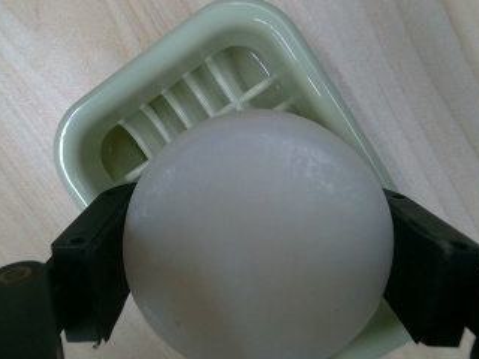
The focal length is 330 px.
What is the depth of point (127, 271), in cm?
8.0
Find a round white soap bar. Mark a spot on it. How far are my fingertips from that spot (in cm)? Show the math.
Where the fingertips would meet: pixel (242, 198), depth ≈ 11.2 cm
Round white soap bar: pixel (259, 229), depth ≈ 7.2 cm
Ahead = object depth - fingertip depth = 7.2 - 11.2 = -4.0 cm
Right of the fingertips ≈ 0.1 cm
Down from the fingertips ≈ 0.5 cm
Straight-line distance = sqrt(ahead^2 + right^2 + down^2) = sqrt((-4.0)^2 + 0.1^2 + 0.5^2) = 4.0 cm
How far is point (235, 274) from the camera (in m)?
0.073
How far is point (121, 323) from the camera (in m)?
0.143
